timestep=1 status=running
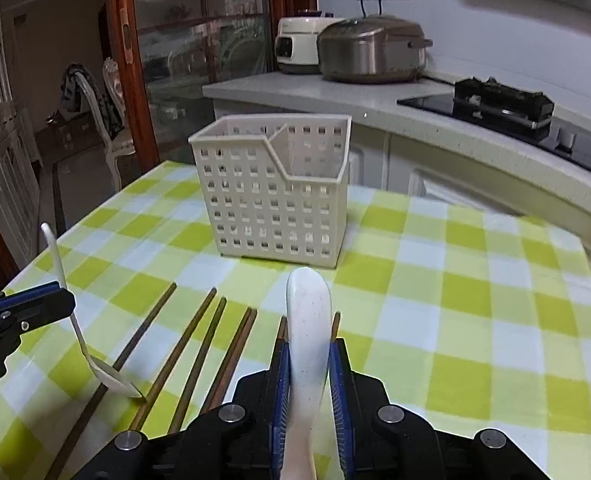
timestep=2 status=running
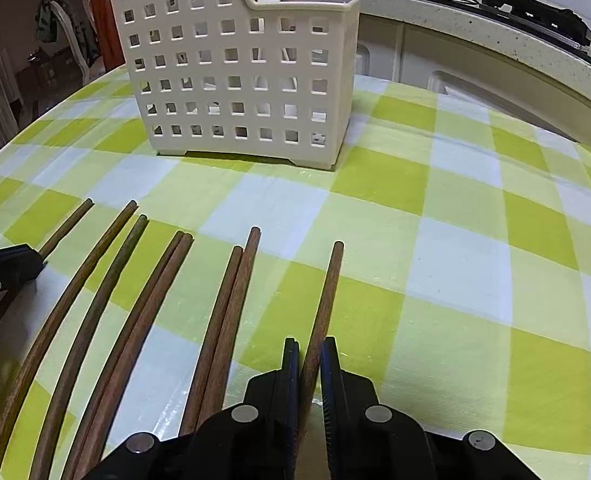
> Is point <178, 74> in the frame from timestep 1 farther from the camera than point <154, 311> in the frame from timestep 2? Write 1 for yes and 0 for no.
1
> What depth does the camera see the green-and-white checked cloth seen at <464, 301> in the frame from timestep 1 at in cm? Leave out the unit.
30.6
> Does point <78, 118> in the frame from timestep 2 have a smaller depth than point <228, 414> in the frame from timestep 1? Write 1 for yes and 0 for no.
0
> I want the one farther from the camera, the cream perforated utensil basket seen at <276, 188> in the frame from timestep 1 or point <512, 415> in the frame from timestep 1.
cream perforated utensil basket seen at <276, 188> in the frame from timestep 1
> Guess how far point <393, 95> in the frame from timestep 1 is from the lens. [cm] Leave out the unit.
71.8
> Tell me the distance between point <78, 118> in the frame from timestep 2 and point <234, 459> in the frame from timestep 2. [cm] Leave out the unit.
42.2
